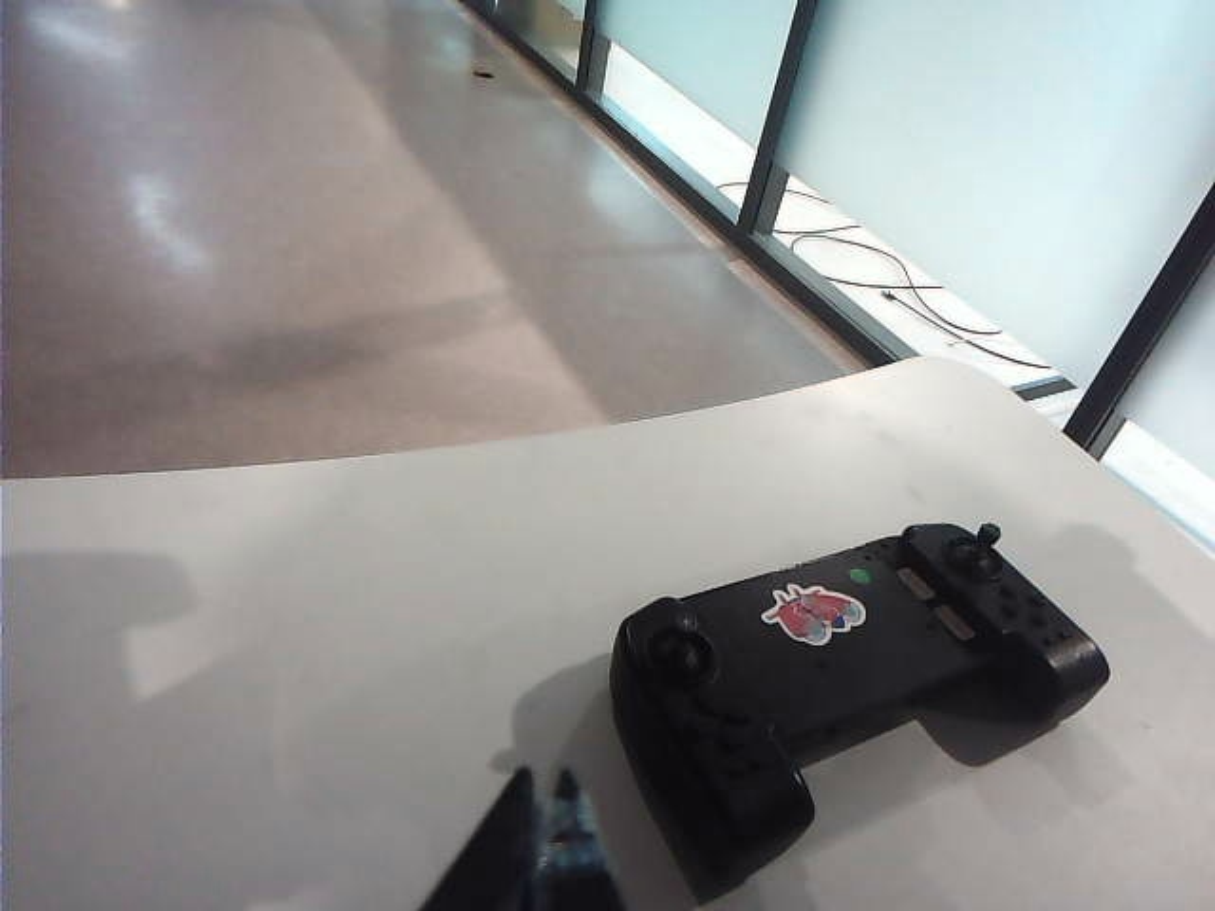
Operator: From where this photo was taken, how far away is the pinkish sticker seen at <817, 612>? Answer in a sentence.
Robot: From the look of it, the pinkish sticker seen at <817, 612> is 392 mm from the camera.
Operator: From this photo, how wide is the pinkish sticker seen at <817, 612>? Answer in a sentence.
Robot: From the image, the width of the pinkish sticker seen at <817, 612> is estimated at 35 mm.
